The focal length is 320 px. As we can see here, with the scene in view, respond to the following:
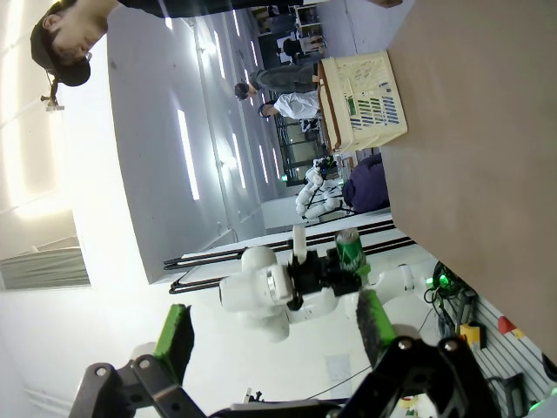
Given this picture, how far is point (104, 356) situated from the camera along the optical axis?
2.379m

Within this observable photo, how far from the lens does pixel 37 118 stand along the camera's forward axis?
9.329 ft

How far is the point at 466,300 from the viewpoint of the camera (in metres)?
0.786

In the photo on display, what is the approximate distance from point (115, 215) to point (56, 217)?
1.873 metres

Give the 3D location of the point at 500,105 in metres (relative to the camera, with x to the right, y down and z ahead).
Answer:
(0.323, -0.157, 0.350)

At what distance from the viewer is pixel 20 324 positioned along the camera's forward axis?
8.727 feet

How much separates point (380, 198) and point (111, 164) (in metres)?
2.139

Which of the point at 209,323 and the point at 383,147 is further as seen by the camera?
the point at 209,323

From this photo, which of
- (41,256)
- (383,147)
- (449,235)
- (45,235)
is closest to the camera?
(449,235)

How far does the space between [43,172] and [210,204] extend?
2276 millimetres

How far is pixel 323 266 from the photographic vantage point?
2.198 ft

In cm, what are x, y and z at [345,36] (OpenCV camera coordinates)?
(92.8, -243.5, 371.5)

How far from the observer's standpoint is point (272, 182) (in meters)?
6.554

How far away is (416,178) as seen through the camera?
0.824m

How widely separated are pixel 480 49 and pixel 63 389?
4054 millimetres

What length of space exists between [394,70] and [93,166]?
7.998ft

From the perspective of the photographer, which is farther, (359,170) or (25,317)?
(25,317)

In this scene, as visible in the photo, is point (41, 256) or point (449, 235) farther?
point (41, 256)

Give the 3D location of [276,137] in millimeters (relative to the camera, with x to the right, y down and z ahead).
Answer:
(-38, -1693, 6713)

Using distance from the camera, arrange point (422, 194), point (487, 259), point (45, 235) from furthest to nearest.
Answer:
point (45, 235)
point (422, 194)
point (487, 259)

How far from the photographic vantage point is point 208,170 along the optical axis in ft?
12.863

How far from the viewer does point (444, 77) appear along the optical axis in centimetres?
50.6

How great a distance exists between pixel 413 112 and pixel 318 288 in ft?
1.669
